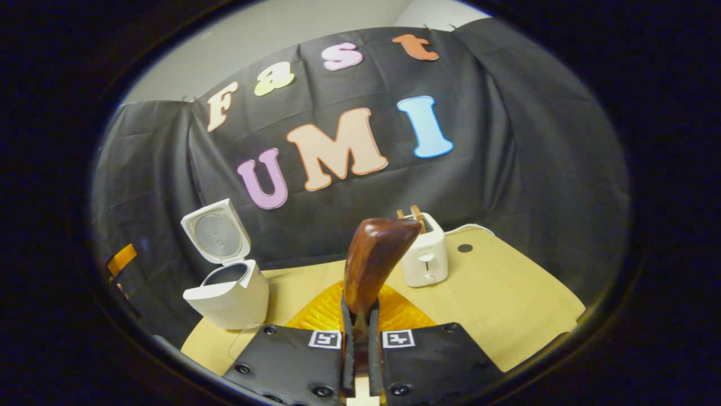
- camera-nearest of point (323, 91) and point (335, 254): point (323, 91)
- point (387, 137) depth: 69.0 cm
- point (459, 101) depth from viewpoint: 59.1 cm
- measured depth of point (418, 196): 73.6 cm
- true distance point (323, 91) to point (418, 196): 68.4 cm
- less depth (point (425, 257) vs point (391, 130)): point (425, 257)
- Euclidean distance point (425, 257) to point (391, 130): 57.1 cm
